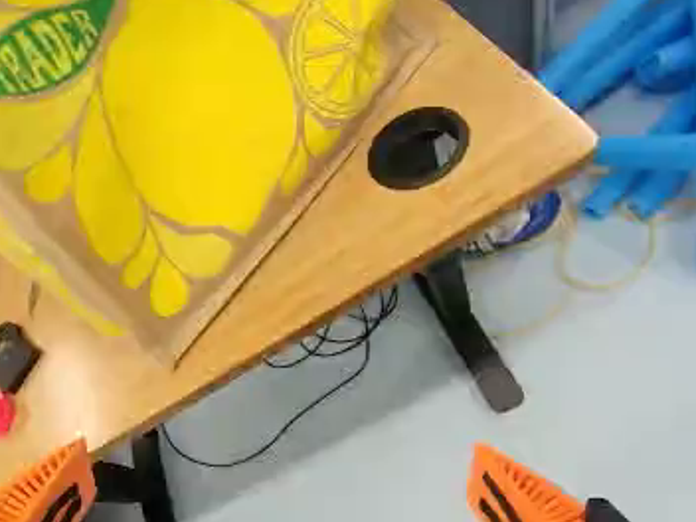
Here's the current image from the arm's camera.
So how far away from us is the spot at pixel (84, 424) in this picture? Tell me briefly. Answer: Somewhere near 45.1 cm.
Let me know the depth of the spot at pixel (238, 216). Tell me briefly. Answer: 45.0 cm.
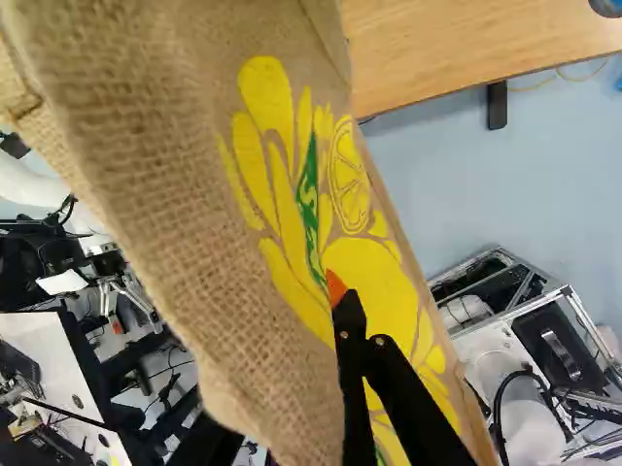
So how far away from us is the spot at pixel (154, 409) in this picture? Tell me briefly. Answer: Somewhere near 215.4 cm.
Let me know the depth of the spot at pixel (136, 442). Tell me briefly. Answer: 118.2 cm.
